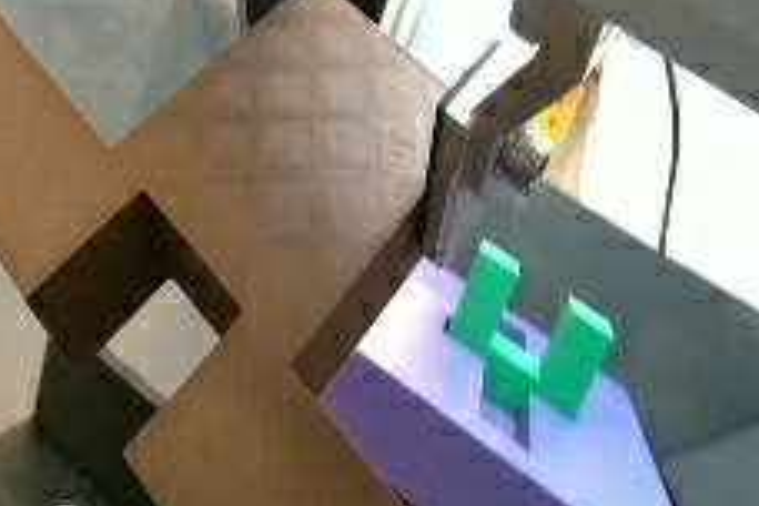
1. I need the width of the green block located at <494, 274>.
Looks like 3.0 cm.
